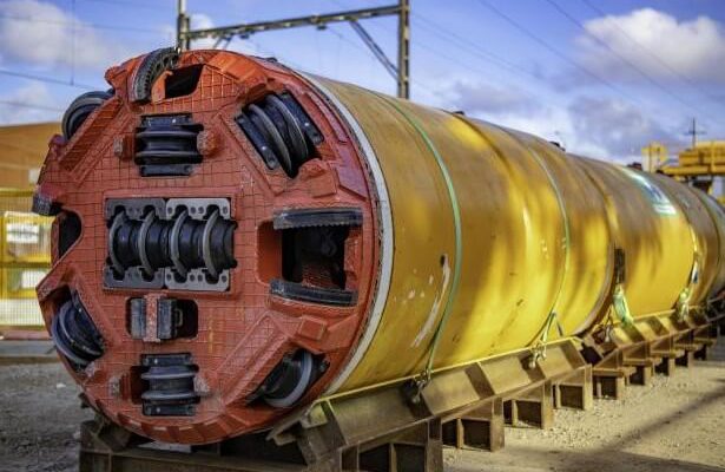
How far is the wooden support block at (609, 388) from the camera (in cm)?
917.2
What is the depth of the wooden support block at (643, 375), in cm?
1007.8
